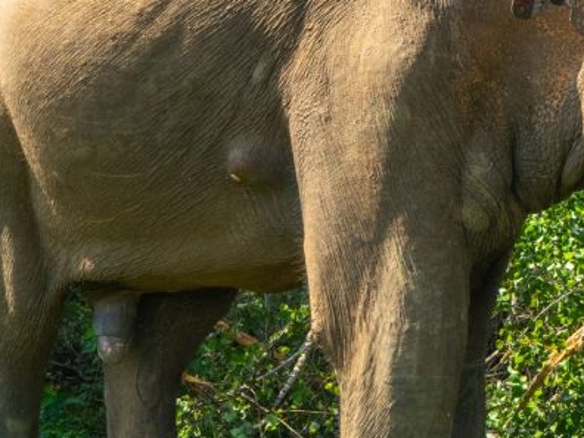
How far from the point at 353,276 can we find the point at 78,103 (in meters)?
1.15

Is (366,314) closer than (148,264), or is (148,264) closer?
(366,314)

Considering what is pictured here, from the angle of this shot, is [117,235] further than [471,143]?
Yes

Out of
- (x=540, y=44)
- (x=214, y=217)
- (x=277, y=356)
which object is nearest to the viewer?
(x=540, y=44)

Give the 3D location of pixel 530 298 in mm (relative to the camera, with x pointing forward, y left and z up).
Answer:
(6100, -853, -286)

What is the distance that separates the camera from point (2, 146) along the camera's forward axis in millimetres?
5510

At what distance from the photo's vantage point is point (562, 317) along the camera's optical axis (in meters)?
5.74

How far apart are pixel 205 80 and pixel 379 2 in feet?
2.26

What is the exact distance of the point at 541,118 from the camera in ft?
13.7

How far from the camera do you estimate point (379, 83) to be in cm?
416

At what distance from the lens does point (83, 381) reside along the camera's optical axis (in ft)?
26.3

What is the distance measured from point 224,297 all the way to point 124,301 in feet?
1.37

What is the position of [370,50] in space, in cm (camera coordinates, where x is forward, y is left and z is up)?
(420, -19, 41)

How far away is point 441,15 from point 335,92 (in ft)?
1.19

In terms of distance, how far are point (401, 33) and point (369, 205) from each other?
1.42ft

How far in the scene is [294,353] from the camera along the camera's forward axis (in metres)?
6.13

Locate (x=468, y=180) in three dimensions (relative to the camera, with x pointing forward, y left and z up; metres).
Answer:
(4.23, -0.44, 0.09)

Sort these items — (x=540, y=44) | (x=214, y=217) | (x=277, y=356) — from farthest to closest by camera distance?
(x=277, y=356) > (x=214, y=217) > (x=540, y=44)

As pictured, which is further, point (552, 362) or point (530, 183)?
point (552, 362)

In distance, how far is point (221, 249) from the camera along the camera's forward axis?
4983mm

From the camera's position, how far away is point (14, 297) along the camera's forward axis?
5.70 metres

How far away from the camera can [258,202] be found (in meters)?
4.81

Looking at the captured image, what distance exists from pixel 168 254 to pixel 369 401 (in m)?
1.09
